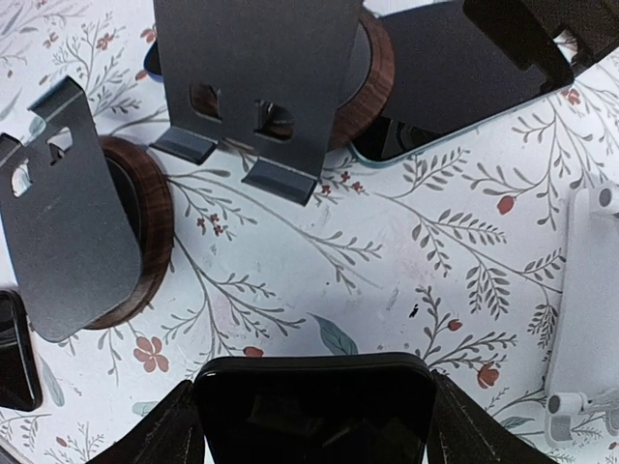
As the crow flies, the surface at (528, 183) to the surface at (546, 208) is 1.6 centimeters.
The actual distance between the surface at (348, 274) and the surface at (303, 191) is close to 4.0 centimeters.
The z-distance from the camera to the surface at (528, 183) is 13.6 centimeters.
